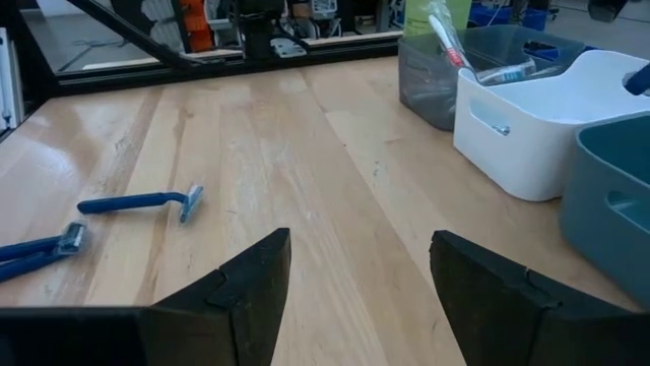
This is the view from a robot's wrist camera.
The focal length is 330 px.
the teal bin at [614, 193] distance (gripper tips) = 0.191 meters.
